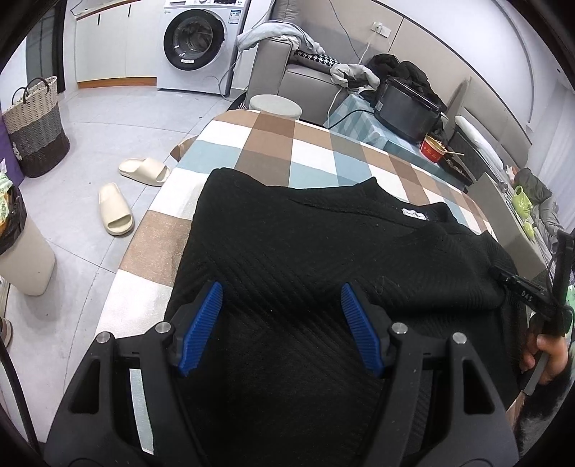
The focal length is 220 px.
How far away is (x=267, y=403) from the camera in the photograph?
0.357 feet

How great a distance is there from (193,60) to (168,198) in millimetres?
1678

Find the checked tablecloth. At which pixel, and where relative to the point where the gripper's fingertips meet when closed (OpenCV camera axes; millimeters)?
(273,144), offset (-12, -162, 193)

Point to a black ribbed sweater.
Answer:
(288, 244)

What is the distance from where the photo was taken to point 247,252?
0.154 m

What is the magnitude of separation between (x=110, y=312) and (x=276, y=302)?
136 mm

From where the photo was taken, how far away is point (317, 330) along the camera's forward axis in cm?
15.0

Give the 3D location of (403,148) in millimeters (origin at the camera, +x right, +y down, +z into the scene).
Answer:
(505, -328, 781)

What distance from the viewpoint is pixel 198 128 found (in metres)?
1.191

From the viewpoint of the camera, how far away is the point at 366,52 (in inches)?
56.18

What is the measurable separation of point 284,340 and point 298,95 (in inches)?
58.36

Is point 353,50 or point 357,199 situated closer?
point 357,199

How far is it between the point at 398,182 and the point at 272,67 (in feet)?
4.136

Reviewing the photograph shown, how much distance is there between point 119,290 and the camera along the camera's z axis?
0.468 ft

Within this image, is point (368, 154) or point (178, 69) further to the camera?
point (178, 69)

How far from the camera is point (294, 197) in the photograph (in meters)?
0.239

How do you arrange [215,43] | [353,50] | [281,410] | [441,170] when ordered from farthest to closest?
[353,50]
[215,43]
[441,170]
[281,410]

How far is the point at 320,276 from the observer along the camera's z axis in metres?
0.158

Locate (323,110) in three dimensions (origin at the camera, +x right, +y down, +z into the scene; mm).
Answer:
(281, -785, 1320)
